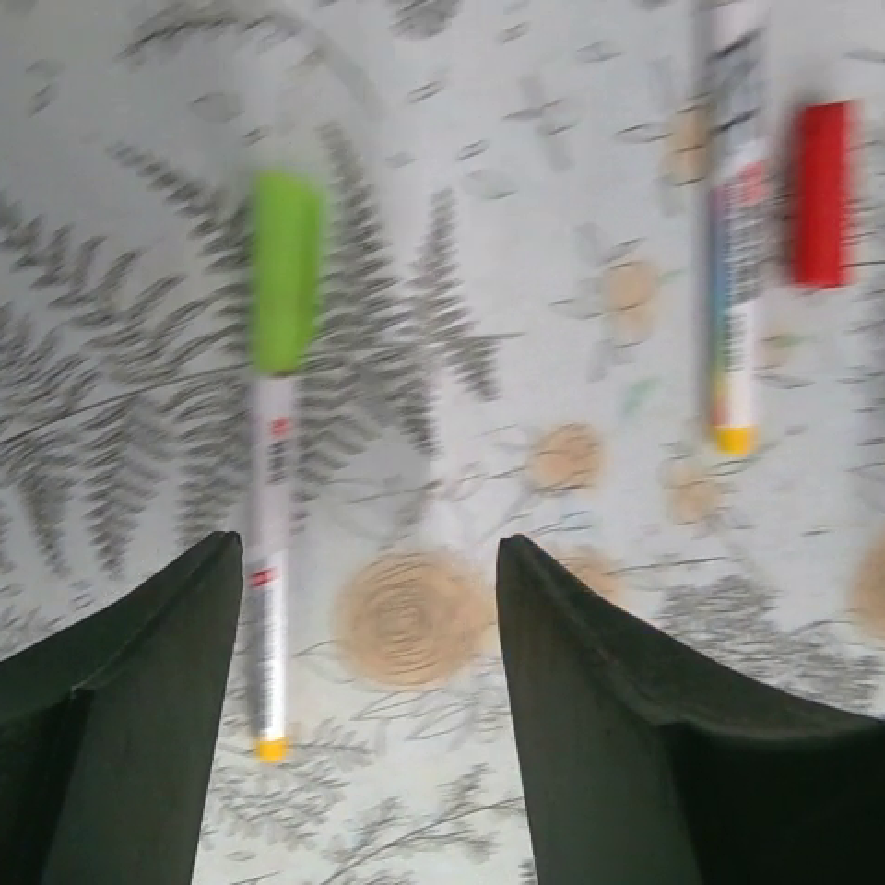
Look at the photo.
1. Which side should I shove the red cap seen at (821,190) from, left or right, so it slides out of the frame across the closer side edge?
Left.
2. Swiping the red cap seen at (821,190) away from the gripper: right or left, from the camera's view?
Right.
